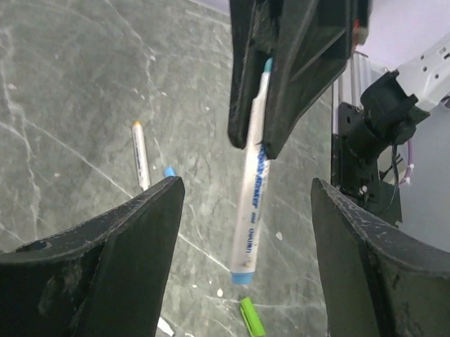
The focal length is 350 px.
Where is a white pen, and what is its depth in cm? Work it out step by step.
Pixel: (245, 238)
Opposite edges: (240, 283), (270, 59)
Span in the image = √((270 − 240)² + (283 − 59)²) = 226 px
True span ≈ 11.2 cm
Distance = focal length × true span ÷ span in the image = 350 × 11.2 ÷ 226 = 17.3 cm
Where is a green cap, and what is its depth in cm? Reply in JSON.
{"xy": [248, 312], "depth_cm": 37.5}
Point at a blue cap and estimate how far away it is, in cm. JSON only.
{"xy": [240, 278], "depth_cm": 17.3}
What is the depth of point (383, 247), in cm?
7.6
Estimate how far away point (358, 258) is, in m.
0.076
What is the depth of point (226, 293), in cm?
38.8
